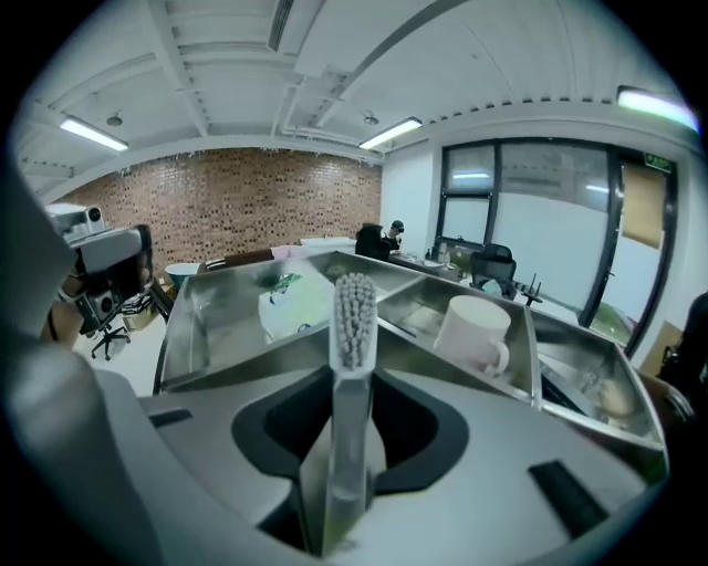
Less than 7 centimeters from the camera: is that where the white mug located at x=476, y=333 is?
no
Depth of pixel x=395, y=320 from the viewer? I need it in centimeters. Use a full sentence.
From the lens, pixel x=395, y=320 is about 30.8 centimeters away.
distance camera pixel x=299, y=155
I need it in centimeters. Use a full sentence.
From where the picture was taken, pixel x=299, y=155 is about 260.5 centimeters away.
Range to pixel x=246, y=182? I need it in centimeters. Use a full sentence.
The camera sees pixel x=246, y=182 at a depth of 239.4 centimeters.
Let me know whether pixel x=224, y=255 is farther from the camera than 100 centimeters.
yes
